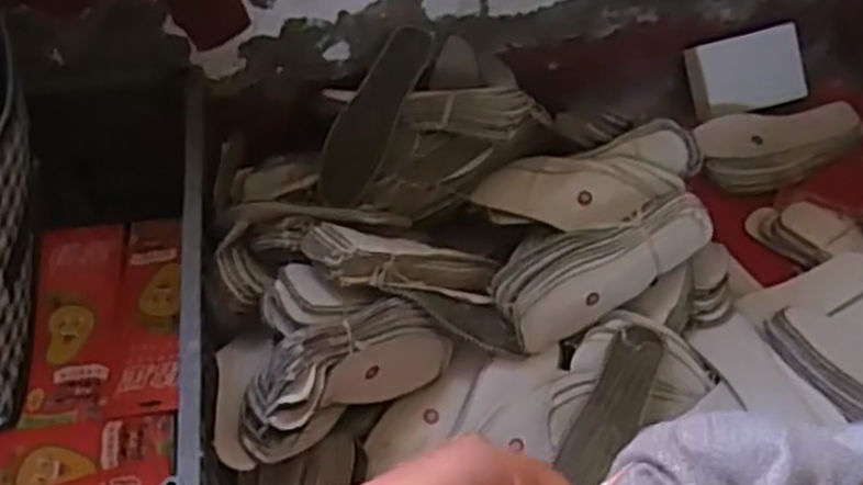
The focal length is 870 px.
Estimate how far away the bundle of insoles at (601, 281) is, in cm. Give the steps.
Edge pixels: (503, 313), (697, 197)
Actual size: about 23.4 cm
Apparent size = sqrt((697 - 503)^2 + (313 - 197)^2) = 226 px
Depth = focal length * actual size / apparent size = 870 * 23.4 / 226 = 90.1 cm
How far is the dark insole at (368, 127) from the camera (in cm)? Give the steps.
Edge pixels: (411, 26), (329, 205)
Actual size: about 21.9 cm
Apparent size = sqrt((411 - 329)^2 + (205 - 26)^2) = 197 px
Depth = focal length * actual size / apparent size = 870 * 21.9 / 197 = 96.7 cm
